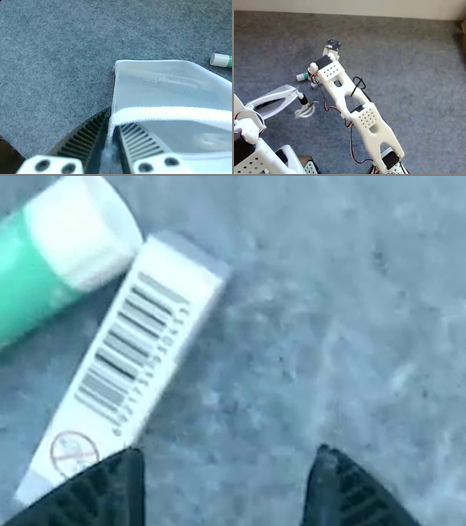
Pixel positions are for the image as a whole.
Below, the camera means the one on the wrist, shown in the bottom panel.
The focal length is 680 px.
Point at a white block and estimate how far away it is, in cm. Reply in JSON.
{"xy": [124, 363], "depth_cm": 12.4}
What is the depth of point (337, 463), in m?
0.127
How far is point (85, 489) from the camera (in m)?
0.113
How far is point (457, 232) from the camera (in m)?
0.122
